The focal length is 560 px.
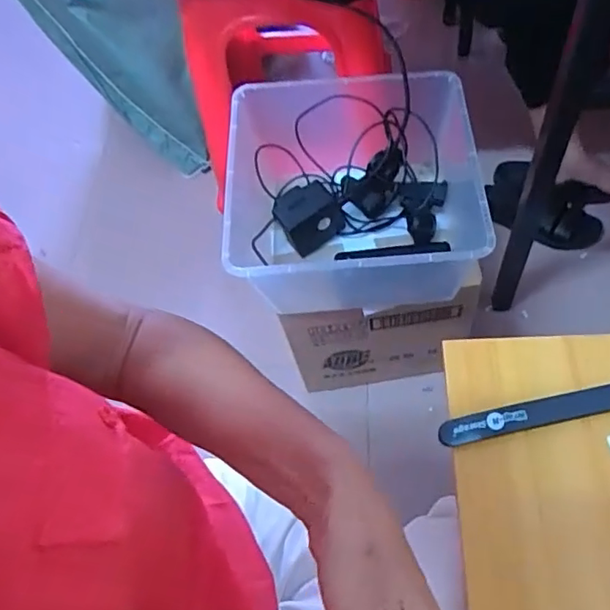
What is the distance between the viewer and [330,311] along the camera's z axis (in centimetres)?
74.9

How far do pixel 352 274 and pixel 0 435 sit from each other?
57.0 cm

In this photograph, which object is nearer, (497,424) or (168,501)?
(168,501)

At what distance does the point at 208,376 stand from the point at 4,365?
108mm

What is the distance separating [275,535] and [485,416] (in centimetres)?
21.3

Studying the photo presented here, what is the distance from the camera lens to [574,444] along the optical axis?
15.77 inches

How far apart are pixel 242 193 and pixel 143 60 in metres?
0.587

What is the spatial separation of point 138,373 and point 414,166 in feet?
2.024

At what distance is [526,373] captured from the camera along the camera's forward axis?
429 millimetres

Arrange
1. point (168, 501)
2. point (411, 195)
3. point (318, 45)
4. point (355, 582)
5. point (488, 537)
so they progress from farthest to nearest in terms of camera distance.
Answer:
point (318, 45)
point (411, 195)
point (488, 537)
point (168, 501)
point (355, 582)

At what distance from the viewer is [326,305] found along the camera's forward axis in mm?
749

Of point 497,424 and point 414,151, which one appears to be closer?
point 497,424

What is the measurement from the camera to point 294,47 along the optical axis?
53.09 inches

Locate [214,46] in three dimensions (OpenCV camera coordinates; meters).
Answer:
(-0.146, -0.437, 0.980)

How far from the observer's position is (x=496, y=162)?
47.45 inches

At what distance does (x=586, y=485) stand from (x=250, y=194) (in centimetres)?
60.8

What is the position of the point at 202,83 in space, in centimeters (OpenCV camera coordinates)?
(-17.7, -39.8, 104.4)

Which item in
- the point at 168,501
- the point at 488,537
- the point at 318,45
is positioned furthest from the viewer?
the point at 318,45

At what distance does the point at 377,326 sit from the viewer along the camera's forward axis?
2.652 ft

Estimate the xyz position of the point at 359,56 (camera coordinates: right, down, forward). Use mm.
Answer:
(95, -409, 919)

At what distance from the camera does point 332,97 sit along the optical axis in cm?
76.0

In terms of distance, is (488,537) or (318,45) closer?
(488,537)

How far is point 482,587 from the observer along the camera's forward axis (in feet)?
1.225
